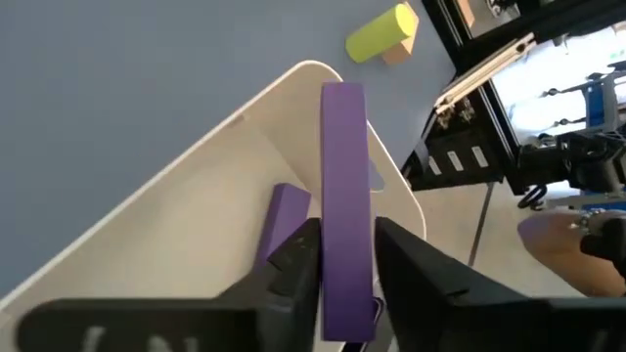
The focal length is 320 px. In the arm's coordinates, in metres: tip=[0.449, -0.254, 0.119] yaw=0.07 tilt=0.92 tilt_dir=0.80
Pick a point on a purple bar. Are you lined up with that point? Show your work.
Purple bar: pixel (343, 177)
Spot straight below the gripper: (203, 239)
Offset right in the image ≈ -0.016 m, after correcting for the viewing angle (in raw pixels, the point is right of the landing spot)
Offset up in the image ≈ 0.015 m
Image right, in the arm's axes = (cos(yaw), sin(yaw)) = (cos(0.07), sin(0.07)) = (0.998, 0.070)
Image up, in the arm's axes = (-sin(yaw), cos(yaw)) = (-0.070, 0.998)
Move = offset right * image right + offset up * image up = -0.016 * (0.998, 0.070) + 0.015 * (-0.070, 0.998) = (-0.017, 0.014) m
Target = tip + move = (0.449, -0.254) + (-0.017, 0.014) = (0.432, -0.240) m
Distance to move = sqrt((-0.017)^2 + 0.014^2) = 0.022 m
Lined up (within 0.02 m)? 0.022 >= 0.02, so no
